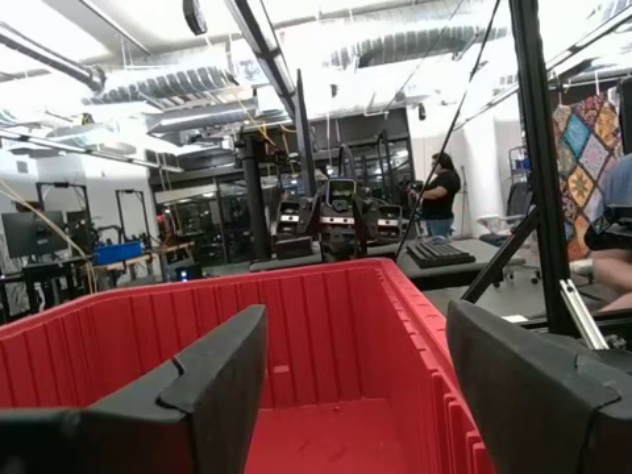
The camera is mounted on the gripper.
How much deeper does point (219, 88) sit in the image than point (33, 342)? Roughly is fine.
roughly 3942 mm
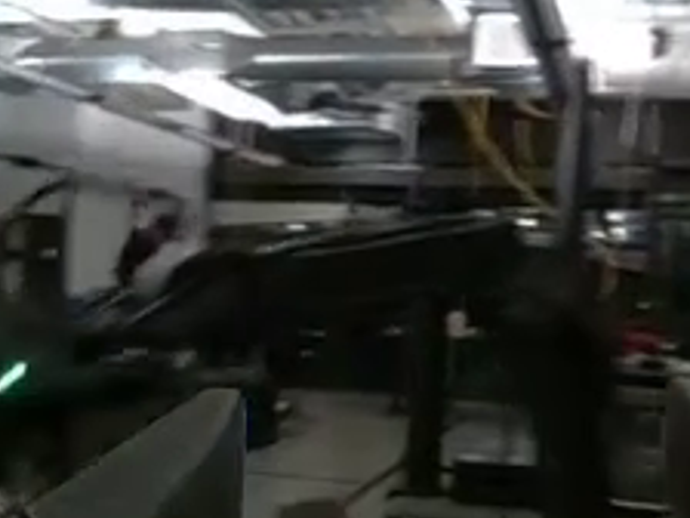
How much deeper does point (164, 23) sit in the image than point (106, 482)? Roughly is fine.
roughly 4857 mm
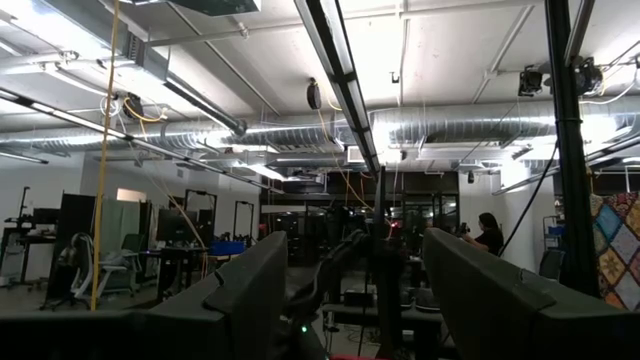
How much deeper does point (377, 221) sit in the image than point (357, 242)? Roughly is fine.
roughly 573 mm
